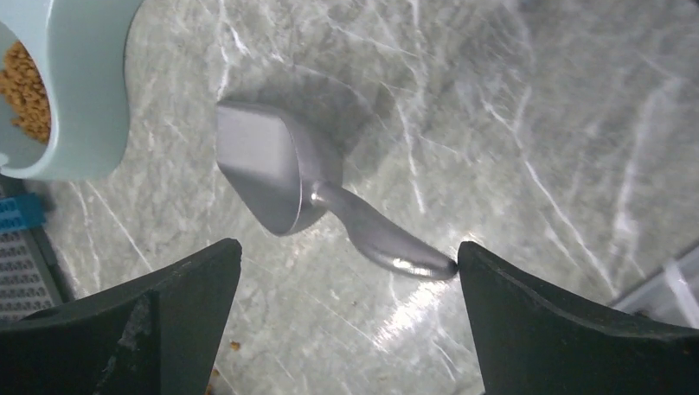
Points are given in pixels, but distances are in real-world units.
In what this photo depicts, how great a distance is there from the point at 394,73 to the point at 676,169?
0.604 feet

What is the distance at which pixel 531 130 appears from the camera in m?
0.237

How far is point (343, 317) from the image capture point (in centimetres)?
32.4

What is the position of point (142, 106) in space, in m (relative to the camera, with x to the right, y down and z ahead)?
(-0.176, -0.077, 0.323)

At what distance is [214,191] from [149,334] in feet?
0.822

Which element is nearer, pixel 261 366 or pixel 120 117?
pixel 120 117

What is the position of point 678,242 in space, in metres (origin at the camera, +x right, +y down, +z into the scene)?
(0.210, 0.029, 0.230)

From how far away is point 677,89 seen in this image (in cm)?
20.8

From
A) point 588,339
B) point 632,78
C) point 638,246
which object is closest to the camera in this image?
point 588,339

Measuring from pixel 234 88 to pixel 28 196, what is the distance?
252 mm

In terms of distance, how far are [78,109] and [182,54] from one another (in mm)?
91

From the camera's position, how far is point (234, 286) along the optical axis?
0.146 metres

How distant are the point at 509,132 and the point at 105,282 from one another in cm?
42.1

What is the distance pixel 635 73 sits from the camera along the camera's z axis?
212mm

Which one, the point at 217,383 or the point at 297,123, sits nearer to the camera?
the point at 297,123

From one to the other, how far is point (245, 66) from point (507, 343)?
261 mm

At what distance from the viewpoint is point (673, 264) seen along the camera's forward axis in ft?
0.764

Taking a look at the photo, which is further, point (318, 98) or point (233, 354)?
point (233, 354)

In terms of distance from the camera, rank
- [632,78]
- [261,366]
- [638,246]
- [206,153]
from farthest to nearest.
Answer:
[261,366], [206,153], [638,246], [632,78]

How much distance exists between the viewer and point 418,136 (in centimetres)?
26.0

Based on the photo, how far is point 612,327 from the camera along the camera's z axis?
63 mm

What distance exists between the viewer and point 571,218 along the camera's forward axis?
0.804 feet

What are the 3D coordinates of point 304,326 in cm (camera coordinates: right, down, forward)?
(-4.0, 11.7, 34.0)
